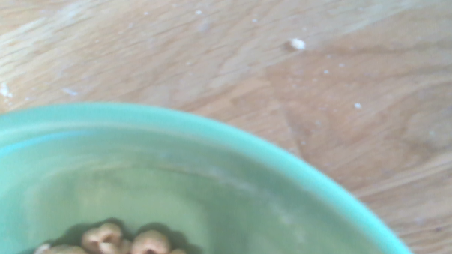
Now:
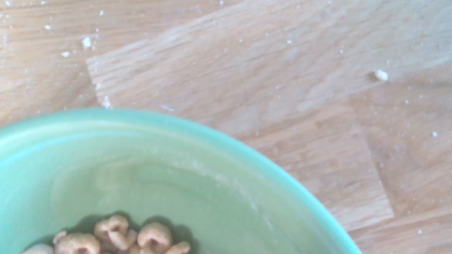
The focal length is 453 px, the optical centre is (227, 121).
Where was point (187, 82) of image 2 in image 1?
[91, 63]
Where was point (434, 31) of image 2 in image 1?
out of view
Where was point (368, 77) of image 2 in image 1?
[284, 47]
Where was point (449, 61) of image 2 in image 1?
[370, 24]
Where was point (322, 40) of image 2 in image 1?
[234, 9]
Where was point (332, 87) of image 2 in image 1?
[246, 60]
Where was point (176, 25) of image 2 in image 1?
[76, 0]
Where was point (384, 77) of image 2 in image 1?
[301, 46]
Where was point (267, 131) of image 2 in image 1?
hidden
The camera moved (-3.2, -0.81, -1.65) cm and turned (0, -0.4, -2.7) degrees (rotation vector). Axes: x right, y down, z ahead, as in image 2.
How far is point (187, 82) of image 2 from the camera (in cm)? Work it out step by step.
Same point in image 1: (91, 63)
Lens distortion: small
With the camera's turn undone = (91, 63) rotated by (0, 0.4, 2.7) degrees = (97, 57)
Parallax in x = 97 - 187 = -90 px
Pixels from centre = 97 - 227 = -130 px
Depth = (focal length × move right - pixels from centre × move ahead) / parallax = (453 × (-3.2) - (-130) × (-1.65)) / (-90) = (-1449.6 - 214.5) / (-90) = -1664.1 / (-90) = 18.5 cm
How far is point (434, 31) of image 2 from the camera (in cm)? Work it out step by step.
Same point in image 1: out of view, so can't triangulate
Depth by eye ≈ 17.4 cm
